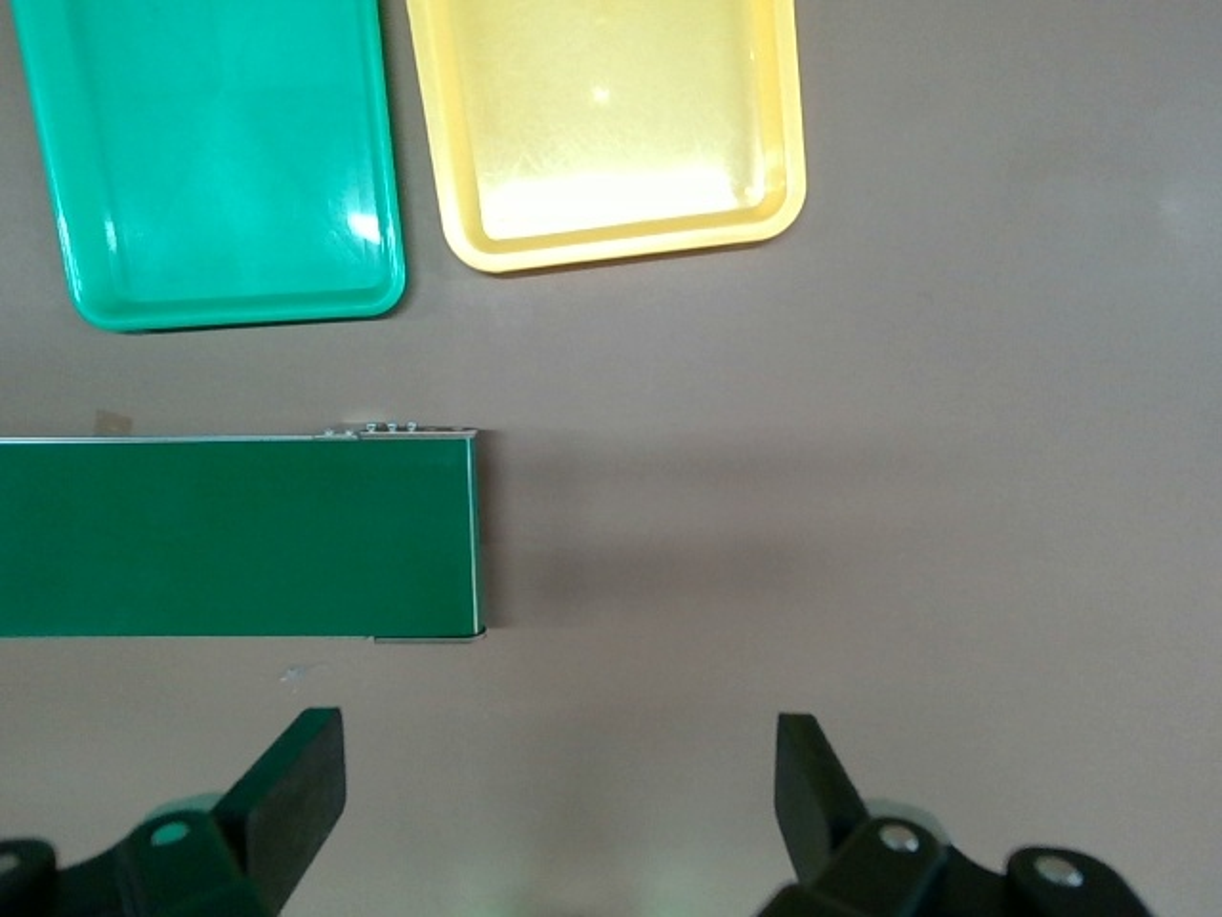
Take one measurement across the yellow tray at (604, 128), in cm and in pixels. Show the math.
True size ~ 26.5 cm
Edge pixels: (431, 137), (800, 113)
Size in the image = sqrt((800 - 431)**2 + (137 - 113)**2) = 370 px
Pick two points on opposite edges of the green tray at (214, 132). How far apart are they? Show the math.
True size ~ 24.8 cm
Edge pixels: (46, 167), (389, 147)
Size in the image = sqrt((389 - 46)**2 + (167 - 147)**2) = 344 px
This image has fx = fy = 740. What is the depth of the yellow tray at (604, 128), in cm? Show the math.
Distance from the camera = focal length * true size / size in the image = 740 * 26.5 / 370 = 53.0 cm
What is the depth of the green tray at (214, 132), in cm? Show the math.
Distance from the camera = focal length * true size / size in the image = 740 * 24.8 / 344 = 53.3 cm
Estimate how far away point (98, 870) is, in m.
0.10
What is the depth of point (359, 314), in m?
0.56
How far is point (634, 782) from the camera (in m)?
0.65
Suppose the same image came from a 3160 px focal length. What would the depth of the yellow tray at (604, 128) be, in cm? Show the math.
Distance from the camera = focal length * true size / size in the image = 3160 * 26.5 / 370 = 226.3 cm
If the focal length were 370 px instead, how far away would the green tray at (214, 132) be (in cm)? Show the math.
Distance from the camera = focal length * true size / size in the image = 370 * 24.8 / 344 = 26.7 cm
